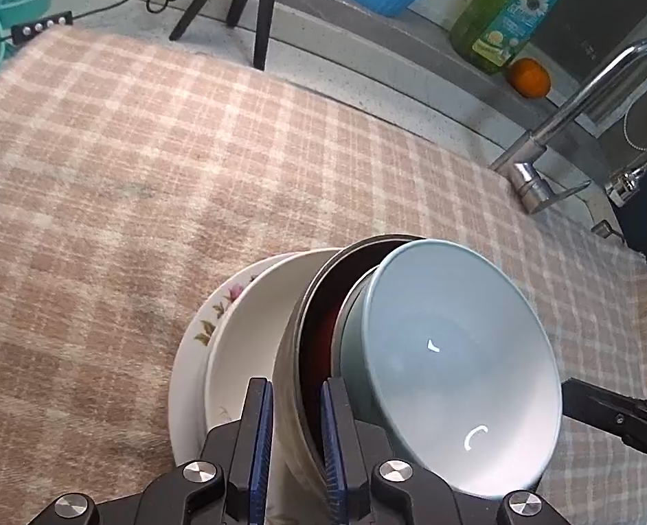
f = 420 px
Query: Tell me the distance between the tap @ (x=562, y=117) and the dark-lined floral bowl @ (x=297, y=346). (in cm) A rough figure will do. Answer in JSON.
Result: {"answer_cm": 45}
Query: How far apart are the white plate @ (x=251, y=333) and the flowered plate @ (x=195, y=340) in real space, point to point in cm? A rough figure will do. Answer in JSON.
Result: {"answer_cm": 3}
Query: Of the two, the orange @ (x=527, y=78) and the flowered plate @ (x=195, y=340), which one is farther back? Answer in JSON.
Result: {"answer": "orange"}
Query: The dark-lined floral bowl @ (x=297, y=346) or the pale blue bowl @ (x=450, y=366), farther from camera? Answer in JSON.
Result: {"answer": "pale blue bowl"}
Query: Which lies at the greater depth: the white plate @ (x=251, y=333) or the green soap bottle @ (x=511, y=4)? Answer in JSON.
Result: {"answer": "green soap bottle"}
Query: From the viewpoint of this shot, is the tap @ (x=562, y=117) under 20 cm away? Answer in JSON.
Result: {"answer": false}
